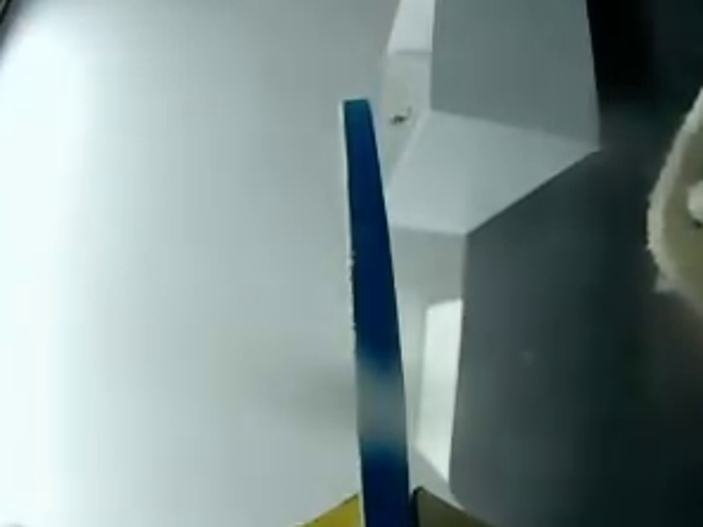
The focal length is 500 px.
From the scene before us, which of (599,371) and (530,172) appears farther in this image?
(530,172)

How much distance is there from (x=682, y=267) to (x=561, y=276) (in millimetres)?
283

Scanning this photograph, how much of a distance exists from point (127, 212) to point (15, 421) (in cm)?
83.6

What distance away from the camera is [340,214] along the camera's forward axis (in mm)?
1585

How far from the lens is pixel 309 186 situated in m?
1.587

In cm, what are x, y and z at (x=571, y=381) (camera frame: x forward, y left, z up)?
(36.5, -17.4, -9.2)

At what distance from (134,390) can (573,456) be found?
1433 mm

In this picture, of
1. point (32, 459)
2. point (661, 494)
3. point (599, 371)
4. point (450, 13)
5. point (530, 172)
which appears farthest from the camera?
point (32, 459)

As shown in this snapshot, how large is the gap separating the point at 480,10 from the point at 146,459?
1.548 m

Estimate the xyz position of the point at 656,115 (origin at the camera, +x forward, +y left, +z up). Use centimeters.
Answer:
(27.9, -19.8, 10.4)

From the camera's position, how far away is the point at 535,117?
13.96 inches

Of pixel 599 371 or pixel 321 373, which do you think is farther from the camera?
pixel 321 373

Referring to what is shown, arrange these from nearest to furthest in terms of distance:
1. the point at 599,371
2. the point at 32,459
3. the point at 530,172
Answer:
the point at 599,371, the point at 530,172, the point at 32,459

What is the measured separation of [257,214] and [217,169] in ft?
0.676

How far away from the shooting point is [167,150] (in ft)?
5.146

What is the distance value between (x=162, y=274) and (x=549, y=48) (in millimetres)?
1389

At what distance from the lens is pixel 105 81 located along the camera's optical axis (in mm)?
1590

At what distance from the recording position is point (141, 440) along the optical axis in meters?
1.436

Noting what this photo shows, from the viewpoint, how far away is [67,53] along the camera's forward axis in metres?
1.600

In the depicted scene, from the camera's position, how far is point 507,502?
1.480 feet

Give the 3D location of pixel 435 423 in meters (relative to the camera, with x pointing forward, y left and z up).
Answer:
(1.242, -0.215, -0.413)

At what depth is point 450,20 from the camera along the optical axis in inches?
14.11

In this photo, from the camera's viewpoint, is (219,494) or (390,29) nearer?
(219,494)
